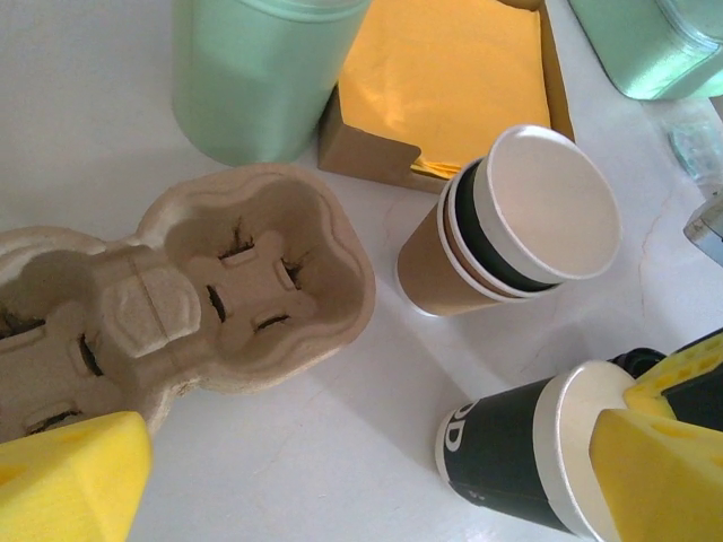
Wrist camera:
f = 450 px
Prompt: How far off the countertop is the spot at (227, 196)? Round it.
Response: 8 cm

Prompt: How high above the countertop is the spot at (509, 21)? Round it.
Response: 5 cm

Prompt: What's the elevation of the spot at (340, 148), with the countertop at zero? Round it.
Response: 3 cm

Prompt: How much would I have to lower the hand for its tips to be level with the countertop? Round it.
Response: 19 cm

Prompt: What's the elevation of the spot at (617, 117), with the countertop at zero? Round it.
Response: 0 cm

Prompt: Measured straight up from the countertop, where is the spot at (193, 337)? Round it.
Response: 8 cm

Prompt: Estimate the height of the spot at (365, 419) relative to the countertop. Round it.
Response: 0 cm

